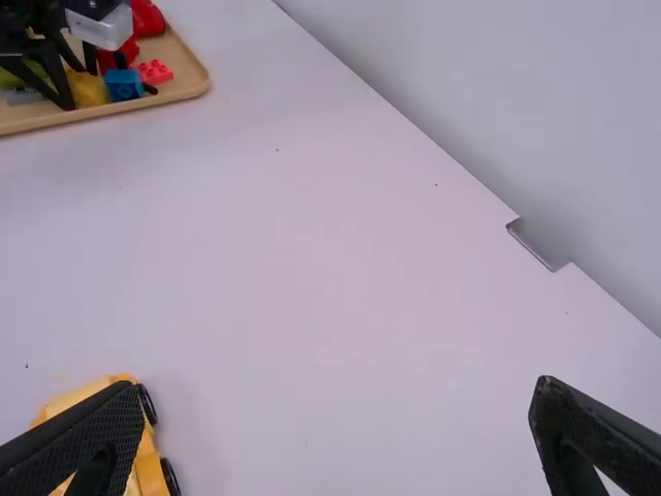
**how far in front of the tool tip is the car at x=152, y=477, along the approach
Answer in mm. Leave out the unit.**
65

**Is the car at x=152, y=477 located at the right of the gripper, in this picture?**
No.

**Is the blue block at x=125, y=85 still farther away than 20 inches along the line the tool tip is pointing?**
No.

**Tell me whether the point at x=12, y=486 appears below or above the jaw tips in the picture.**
Below.

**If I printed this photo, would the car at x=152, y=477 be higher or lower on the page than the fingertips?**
Lower.

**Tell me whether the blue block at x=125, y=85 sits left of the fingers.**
Yes.

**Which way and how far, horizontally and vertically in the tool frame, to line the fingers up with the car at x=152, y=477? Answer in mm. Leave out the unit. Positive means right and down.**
-94, 123

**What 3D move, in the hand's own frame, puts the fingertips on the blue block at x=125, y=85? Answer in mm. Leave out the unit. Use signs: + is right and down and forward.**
-218, -47, 383

